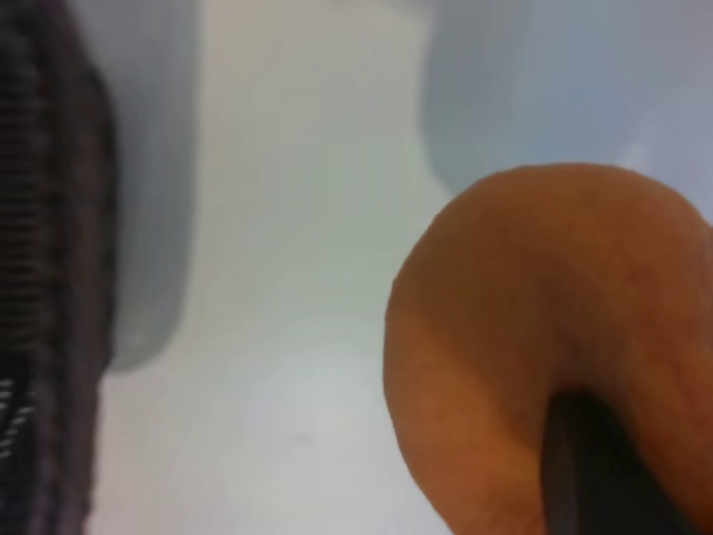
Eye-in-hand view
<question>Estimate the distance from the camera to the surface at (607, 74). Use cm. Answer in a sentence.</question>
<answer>Measured from the camera, the surface at (607, 74) is 21.5 centimeters away.</answer>
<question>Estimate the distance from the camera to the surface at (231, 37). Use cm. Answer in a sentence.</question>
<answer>Measured from the camera, the surface at (231, 37) is 21.7 centimeters away.</answer>
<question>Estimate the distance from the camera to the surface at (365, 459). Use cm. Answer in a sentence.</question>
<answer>Measured from the camera, the surface at (365, 459) is 24.7 centimeters away.</answer>
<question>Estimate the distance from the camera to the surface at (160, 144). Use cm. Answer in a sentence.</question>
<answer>Measured from the camera, the surface at (160, 144) is 22.9 centimeters away.</answer>
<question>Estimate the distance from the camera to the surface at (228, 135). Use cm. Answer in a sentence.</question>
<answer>Measured from the camera, the surface at (228, 135) is 22.6 centimeters away.</answer>
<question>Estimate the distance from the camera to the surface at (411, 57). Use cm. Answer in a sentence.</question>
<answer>Measured from the camera, the surface at (411, 57) is 21.7 centimeters away.</answer>
